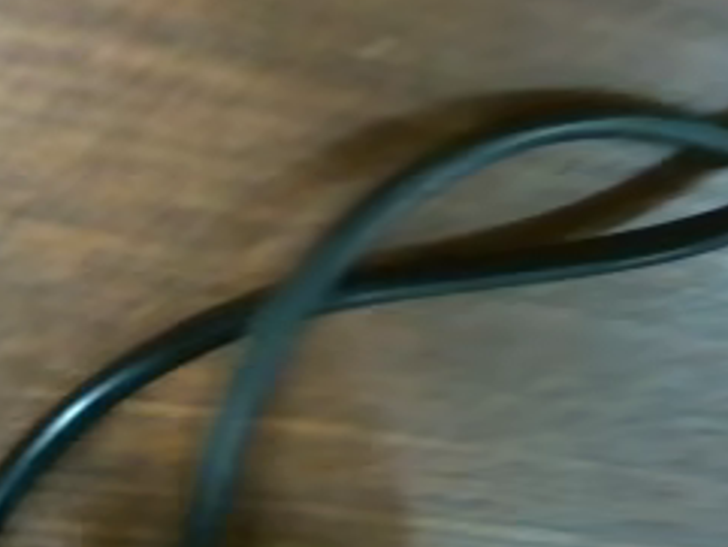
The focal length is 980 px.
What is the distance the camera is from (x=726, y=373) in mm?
102

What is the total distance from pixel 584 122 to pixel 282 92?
2.7 centimetres

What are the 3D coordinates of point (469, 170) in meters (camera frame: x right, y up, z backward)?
(0.009, 0.009, -0.088)

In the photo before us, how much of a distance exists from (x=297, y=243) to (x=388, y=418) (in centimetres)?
2.0

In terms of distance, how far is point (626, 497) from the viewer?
10.4 centimetres

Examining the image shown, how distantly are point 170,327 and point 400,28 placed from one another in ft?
0.107

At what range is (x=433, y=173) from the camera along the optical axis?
8.8cm

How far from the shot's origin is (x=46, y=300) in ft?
0.275

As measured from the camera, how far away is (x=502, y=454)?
0.325ft

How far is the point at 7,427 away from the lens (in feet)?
0.283

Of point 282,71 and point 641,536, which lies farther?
point 641,536

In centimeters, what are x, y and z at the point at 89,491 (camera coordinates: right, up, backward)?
(-2.6, -2.1, -9.0)

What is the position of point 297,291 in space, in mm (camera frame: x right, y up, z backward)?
(-6, -2, -88)

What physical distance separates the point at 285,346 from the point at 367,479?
0.055ft

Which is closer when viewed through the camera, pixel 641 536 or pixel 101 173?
pixel 101 173

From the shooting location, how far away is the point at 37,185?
0.081 m

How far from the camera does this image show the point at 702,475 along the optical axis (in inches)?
4.15

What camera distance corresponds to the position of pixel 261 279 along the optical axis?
8.8 centimetres

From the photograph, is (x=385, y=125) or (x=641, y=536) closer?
(x=385, y=125)

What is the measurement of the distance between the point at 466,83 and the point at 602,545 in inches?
2.04
